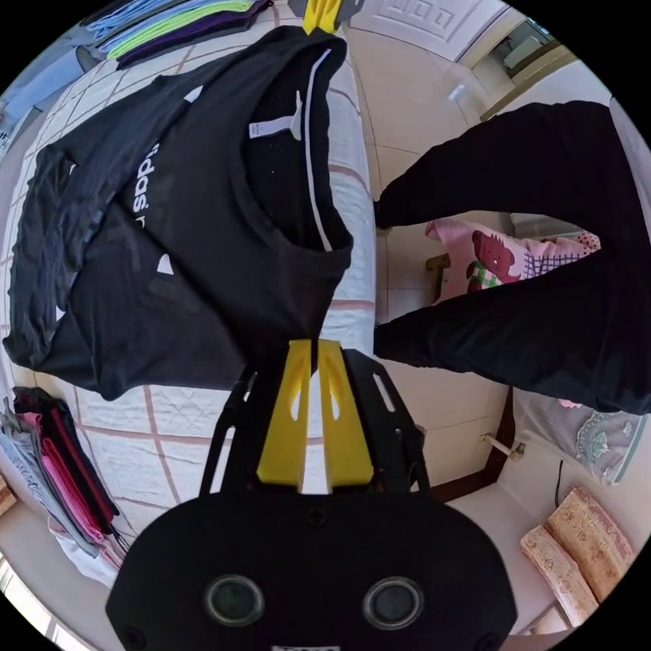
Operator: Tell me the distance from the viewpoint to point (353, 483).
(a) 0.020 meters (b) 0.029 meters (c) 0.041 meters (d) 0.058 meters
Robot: (d) 0.058 meters
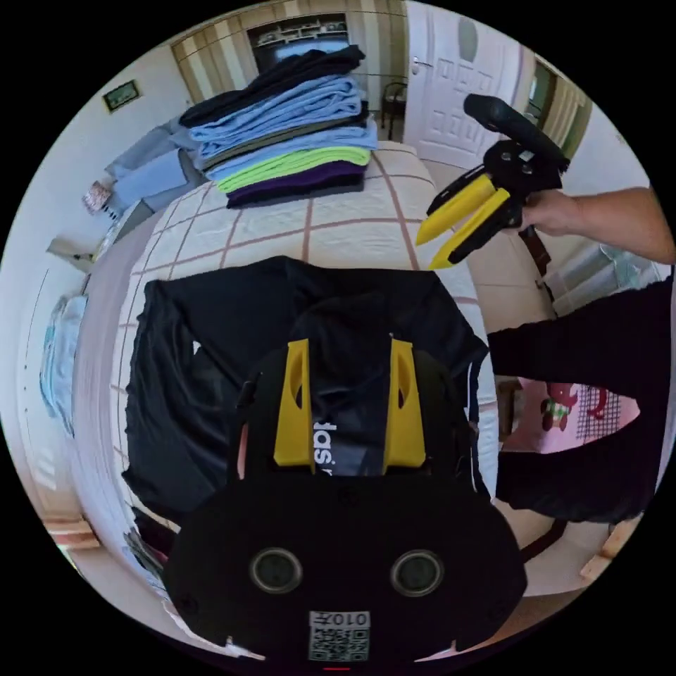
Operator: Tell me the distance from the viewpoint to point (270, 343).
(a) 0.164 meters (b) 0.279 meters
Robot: (b) 0.279 meters
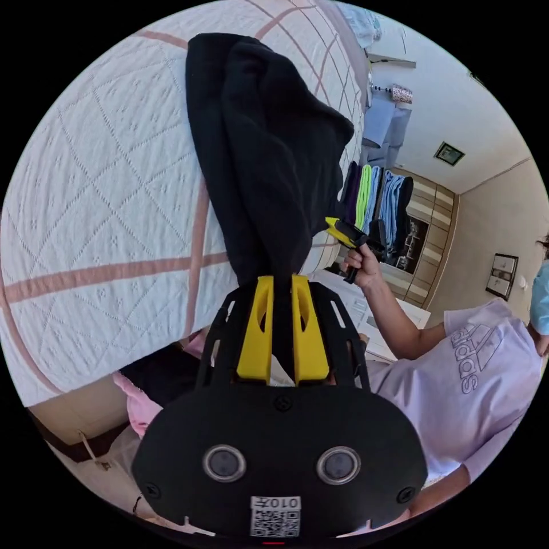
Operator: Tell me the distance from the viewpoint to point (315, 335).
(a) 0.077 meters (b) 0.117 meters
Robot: (a) 0.077 meters
